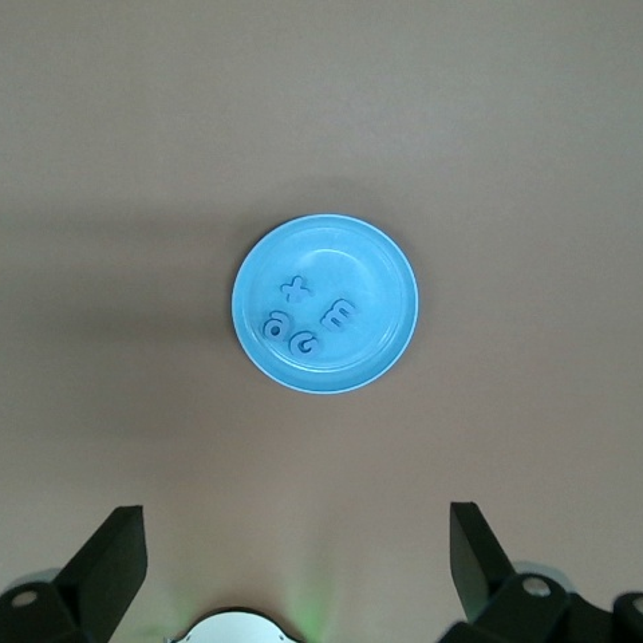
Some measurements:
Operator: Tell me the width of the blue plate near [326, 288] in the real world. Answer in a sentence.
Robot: From the image, the width of the blue plate near [326, 288] is estimated at 19.6cm.
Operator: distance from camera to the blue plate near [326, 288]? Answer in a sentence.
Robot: The estimated depth of the blue plate near [326, 288] from the camera is 56.0cm.
